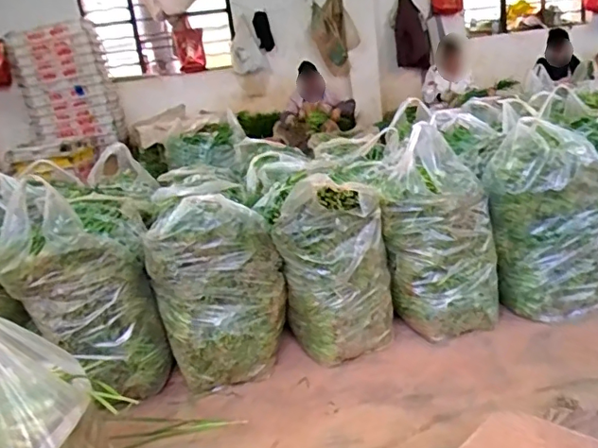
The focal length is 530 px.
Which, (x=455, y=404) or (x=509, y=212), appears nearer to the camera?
(x=455, y=404)

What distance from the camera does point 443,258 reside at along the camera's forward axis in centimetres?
146.9

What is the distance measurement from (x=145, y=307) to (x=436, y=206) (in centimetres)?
84.1

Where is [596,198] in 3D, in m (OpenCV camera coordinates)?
(0.829, -0.070, 1.453)

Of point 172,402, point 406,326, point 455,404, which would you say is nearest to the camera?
point 455,404

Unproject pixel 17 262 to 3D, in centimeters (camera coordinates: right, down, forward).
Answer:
(-68.0, 9.3, 129.6)

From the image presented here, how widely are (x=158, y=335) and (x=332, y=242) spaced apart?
542mm

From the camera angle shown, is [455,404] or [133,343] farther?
[133,343]

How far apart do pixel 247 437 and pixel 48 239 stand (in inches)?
26.88

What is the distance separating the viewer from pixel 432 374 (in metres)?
1.39

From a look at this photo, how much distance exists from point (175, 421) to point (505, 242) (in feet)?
3.37

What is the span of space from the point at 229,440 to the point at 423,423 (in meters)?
0.46

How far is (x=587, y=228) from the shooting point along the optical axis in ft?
4.76

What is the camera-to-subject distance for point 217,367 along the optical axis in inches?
55.10

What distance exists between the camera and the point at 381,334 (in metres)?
1.49

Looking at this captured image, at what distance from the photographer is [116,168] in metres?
2.23

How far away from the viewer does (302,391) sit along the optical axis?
54.13 inches

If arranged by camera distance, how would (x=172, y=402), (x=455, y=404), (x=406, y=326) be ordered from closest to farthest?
1. (x=455, y=404)
2. (x=172, y=402)
3. (x=406, y=326)

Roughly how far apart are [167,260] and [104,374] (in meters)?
0.34

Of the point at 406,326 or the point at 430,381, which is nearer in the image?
the point at 430,381

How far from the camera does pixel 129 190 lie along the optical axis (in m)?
2.09

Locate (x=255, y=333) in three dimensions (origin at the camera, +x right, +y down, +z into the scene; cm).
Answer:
(-11.8, 29.4, 142.3)

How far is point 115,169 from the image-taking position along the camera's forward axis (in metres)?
2.23
